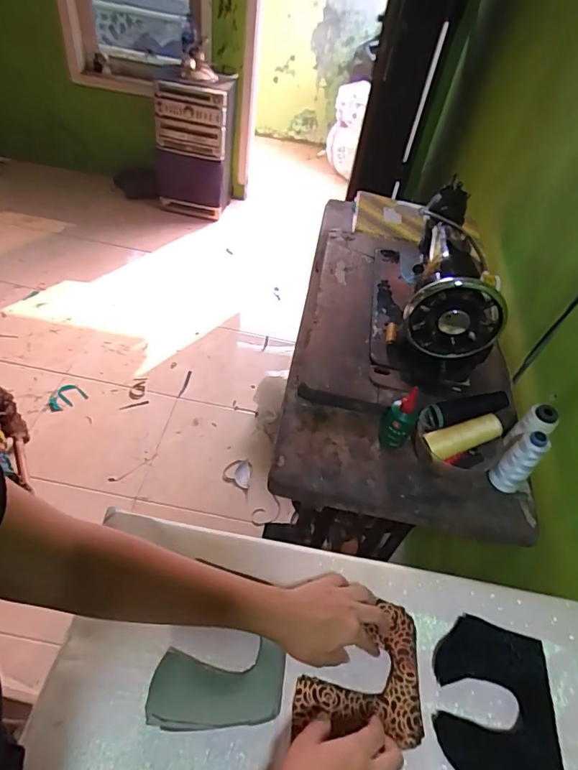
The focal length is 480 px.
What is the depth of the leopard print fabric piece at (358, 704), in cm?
52.3
